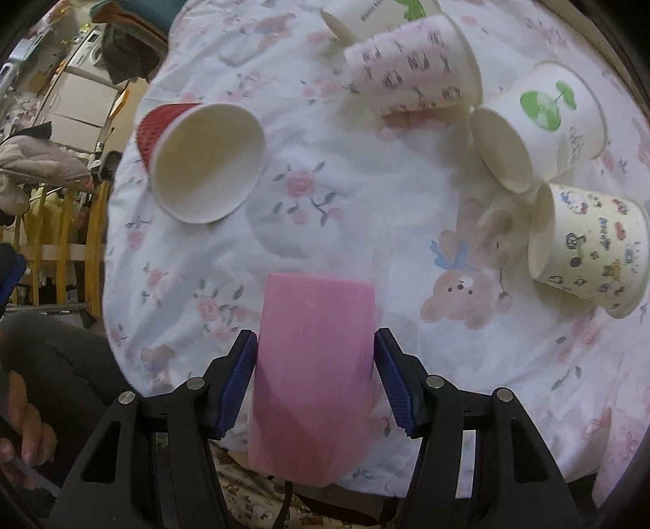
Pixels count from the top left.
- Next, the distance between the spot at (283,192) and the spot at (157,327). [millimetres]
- 167 mm
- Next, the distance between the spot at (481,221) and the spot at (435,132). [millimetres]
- 64 mm
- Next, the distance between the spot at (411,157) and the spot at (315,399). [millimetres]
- 146 mm
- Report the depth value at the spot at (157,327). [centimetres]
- 19.5 cm
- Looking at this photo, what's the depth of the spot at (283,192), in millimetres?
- 171 mm
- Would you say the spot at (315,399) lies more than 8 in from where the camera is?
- No
